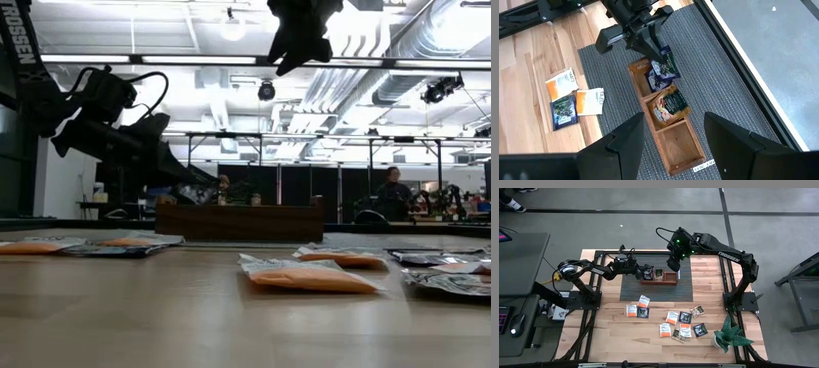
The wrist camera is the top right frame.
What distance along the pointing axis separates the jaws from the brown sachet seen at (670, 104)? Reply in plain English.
Along where the gripper points, the separation between its tips and the brown sachet seen at (670, 104) is 0.21 metres.
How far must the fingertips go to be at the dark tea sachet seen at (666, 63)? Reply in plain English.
Measured at the fingertips, my distance to the dark tea sachet seen at (666, 63) is 0.24 metres.
